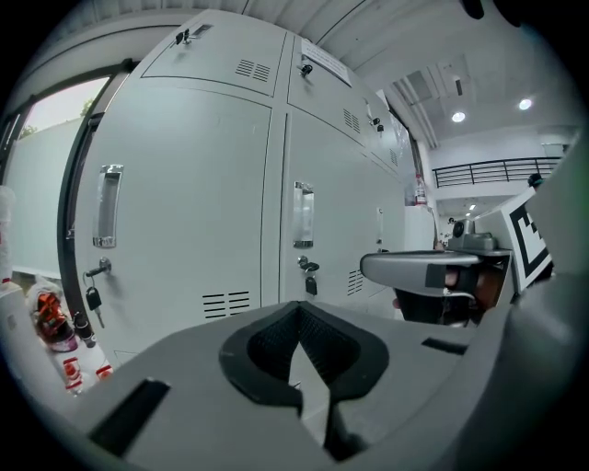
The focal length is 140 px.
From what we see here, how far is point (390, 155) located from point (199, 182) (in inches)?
25.36

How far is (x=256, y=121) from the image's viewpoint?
19.0 centimetres

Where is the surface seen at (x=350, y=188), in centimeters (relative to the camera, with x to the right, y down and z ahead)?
(12.8, -10.8, 30.5)

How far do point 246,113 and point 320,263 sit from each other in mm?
297

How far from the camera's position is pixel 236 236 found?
18.4cm

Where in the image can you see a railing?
(487,170)

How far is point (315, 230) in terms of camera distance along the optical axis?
0.252m

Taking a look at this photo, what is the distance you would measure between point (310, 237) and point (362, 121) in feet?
1.412

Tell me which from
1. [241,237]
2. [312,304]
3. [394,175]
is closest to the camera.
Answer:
[312,304]

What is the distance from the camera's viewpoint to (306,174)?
9.44 inches

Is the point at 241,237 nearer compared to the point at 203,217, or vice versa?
the point at 203,217

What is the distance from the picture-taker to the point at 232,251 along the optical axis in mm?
181

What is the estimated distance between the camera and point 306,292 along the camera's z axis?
0.243m

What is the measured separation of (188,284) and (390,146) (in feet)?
2.514

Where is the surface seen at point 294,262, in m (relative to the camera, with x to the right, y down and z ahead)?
(-0.001, 0.048, 0.230)

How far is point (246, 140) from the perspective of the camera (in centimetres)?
18.4

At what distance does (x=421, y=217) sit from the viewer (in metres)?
0.499

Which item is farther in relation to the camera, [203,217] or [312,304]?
[203,217]
